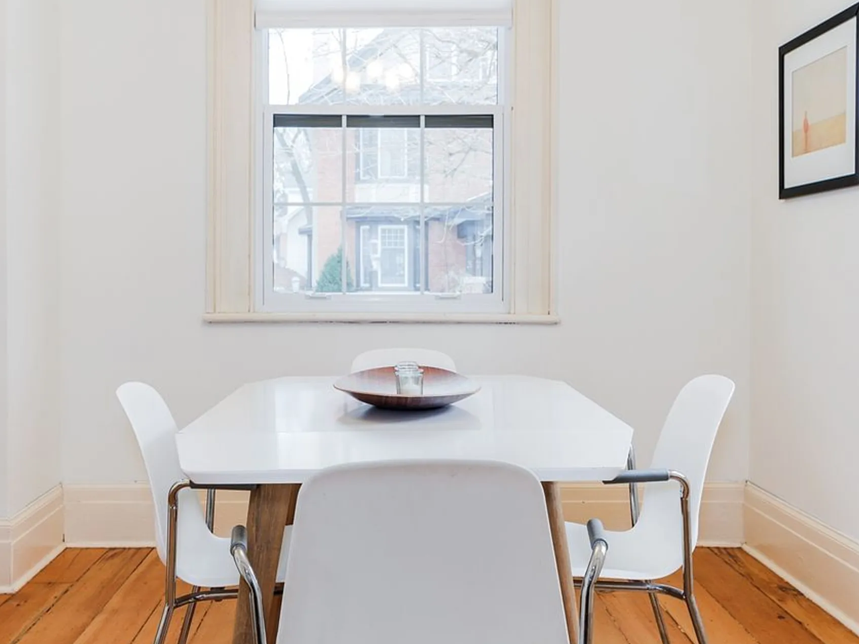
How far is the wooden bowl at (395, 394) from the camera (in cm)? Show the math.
Endpoints: (333, 387), (479, 387)
Real size ≈ 34.3 cm
Size in pixels = 479 − 333 = 146 px
Focal length ≈ 900 px
Distance = focal length × real size / size in pixels = 900 × 34.3 / 146 = 211.4 cm
